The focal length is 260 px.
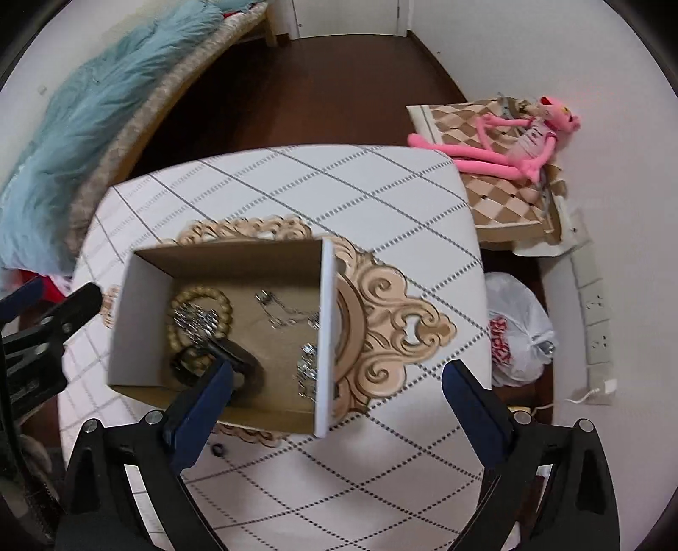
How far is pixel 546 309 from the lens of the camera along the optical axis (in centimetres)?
53.8

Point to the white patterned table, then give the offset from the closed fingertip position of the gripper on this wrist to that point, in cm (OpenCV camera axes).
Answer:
[339, 191], offset (0.1, -13.5, 12.5)

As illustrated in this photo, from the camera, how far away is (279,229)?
0.244m

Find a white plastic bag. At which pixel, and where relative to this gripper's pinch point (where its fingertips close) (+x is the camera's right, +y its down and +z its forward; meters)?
(517,335), offset (0.365, 0.060, 0.305)

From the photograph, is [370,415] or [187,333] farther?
[187,333]

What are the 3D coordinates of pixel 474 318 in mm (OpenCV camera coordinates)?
(119, 27, 205)

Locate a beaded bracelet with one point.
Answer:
(199, 293)

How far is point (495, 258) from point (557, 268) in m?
0.188

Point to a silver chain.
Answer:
[197, 324]

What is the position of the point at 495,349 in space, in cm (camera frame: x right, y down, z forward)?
(31.2, 12.1, 44.1)

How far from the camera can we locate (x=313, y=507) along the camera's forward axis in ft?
0.534

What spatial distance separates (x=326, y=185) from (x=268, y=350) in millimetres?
172

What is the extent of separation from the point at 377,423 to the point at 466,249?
0.571 feet

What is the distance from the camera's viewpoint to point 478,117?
0.532m

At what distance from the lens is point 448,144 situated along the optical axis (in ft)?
1.746

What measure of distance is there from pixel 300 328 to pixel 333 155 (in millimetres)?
194

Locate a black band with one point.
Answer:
(250, 365)

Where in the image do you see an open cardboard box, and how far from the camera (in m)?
[324,339], 0.139 m

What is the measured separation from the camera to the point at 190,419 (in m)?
0.068

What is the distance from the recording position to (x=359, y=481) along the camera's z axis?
0.556 ft

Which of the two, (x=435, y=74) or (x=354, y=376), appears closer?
(x=354, y=376)

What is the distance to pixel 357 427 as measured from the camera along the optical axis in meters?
0.185
